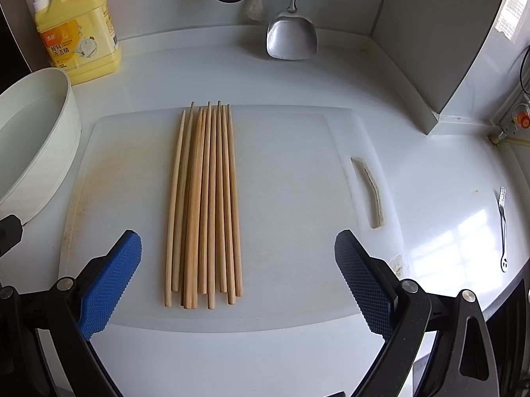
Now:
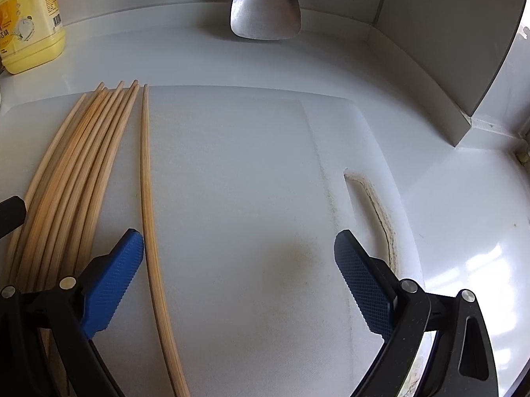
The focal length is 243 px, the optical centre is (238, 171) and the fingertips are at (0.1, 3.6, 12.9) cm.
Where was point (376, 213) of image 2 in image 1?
[370, 183]
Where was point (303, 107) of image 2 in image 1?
[325, 117]
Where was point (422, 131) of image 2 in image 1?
[402, 126]
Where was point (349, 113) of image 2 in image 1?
[353, 120]
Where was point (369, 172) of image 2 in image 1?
[367, 160]
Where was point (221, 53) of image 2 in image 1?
[259, 70]
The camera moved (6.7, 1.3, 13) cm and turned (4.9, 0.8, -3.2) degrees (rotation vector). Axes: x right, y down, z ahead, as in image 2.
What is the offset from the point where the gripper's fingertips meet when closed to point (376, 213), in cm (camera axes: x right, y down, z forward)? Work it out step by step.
Match in image 1: (370, 183)
Lens distortion: too large to triangulate
Depth ≈ 14.0 cm
Right of the camera ≈ 9.1 cm
Down from the camera ≈ 2.8 cm
From the fingertips = (right, down, depth) − fingertips = (9.1, 2.8, 14.0) − (0.1, 3.6, 12.9) = (9.0, -0.8, 1.1) cm
Would the fingertips close on that exact spot? no
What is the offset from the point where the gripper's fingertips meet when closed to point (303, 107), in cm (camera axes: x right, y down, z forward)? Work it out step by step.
Match in image 1: (325, 117)
Lens distortion: small
Corrected for the turn = (325, 117) rotated by (-4.9, -0.8, 3.2) degrees = (322, 143)
Shift in y = 143 − 107 = 36 px
Pixels from centre = 143 − 171 = -28 px
Depth = (focal length × move down − pixels from centre × move ahead) ÷ shift = (243 × 1.3 − (-28) × 13) ÷ 36 = (315.9 − (-364)) ÷ 36 = 679.9 ÷ 36 = 18.9 cm
Right of the camera ≈ 5.3 cm
Down from the camera ≈ -5.2 cm
From the fingertips = (right, down, depth) − fingertips = (5.3, -5.2, 18.9) − (0.1, 3.6, 12.9) = (5.2, -8.8, 6.0) cm
Would the fingertips close on that exact spot? no
